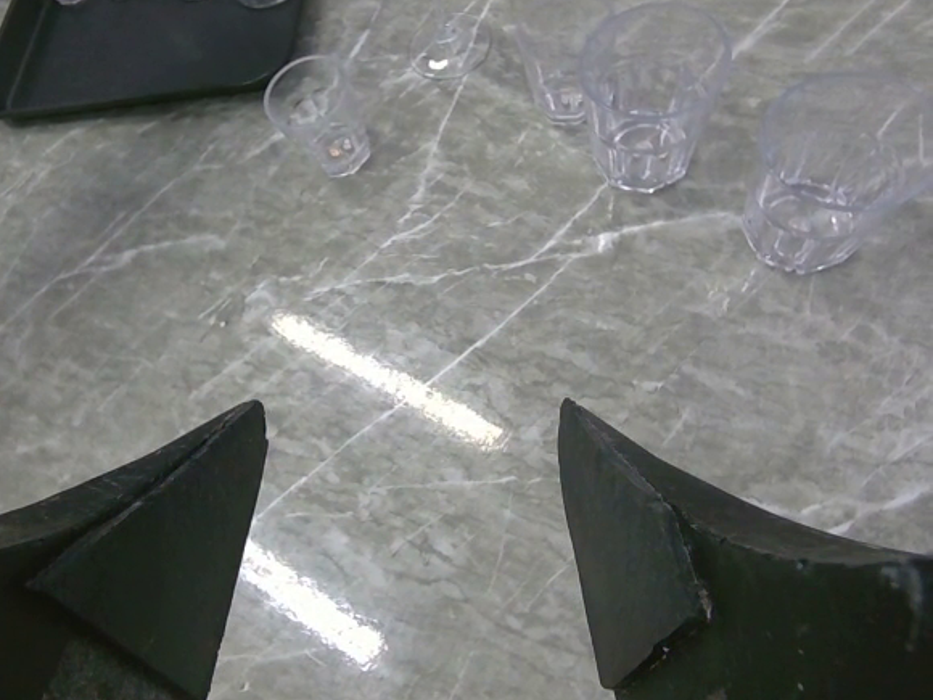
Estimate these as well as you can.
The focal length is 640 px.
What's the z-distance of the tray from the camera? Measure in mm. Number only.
609
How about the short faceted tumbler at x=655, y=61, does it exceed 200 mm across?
no
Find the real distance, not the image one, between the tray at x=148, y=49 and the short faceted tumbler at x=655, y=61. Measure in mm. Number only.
470
